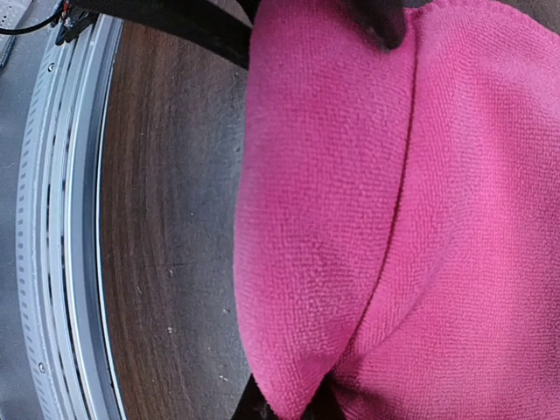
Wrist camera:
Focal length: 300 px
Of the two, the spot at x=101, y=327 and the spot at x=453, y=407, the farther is the spot at x=101, y=327.
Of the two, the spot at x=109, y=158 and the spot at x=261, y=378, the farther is the spot at x=109, y=158.
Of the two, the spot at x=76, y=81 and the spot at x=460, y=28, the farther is the spot at x=76, y=81.
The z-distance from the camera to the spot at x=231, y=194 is 11.5 centimeters.
